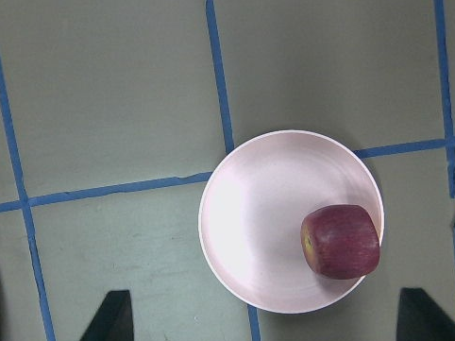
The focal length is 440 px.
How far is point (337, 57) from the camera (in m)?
0.475
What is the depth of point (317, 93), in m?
0.480
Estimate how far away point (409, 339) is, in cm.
13.5
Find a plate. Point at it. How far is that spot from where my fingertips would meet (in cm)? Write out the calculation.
Where the fingertips would meet: at (264, 301), depth ≈ 15.9 cm
Plate: at (253, 224), depth ≈ 49.3 cm
Ahead = object depth - fingertip depth = 49.3 - 15.9 = 33.4 cm
Right of the fingertips ≈ 1.2 cm
Down from the fingertips ≈ -0.5 cm
Total distance = sqrt(ahead^2 + right^2 + down^2) = sqrt(33.4^2 + 1.2^2 + (-0.5)^2) = 33.4 cm
